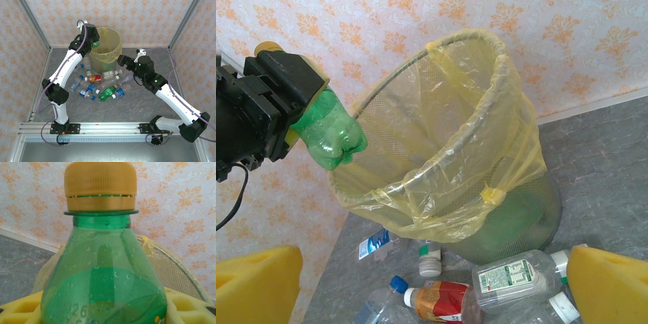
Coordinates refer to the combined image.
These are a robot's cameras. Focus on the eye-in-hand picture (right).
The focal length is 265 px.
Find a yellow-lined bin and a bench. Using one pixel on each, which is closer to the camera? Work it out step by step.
Yellow-lined bin: at (513, 135), depth ≈ 25.0 cm
Bench: at (614, 155), depth ≈ 42.8 cm
Comparison: 25.0 < 42.8
Closer: yellow-lined bin
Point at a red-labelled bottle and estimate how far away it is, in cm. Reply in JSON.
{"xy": [442, 301], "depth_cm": 38.8}
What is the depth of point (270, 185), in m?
0.708
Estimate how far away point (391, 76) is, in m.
0.423
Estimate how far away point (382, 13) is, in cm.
49.6
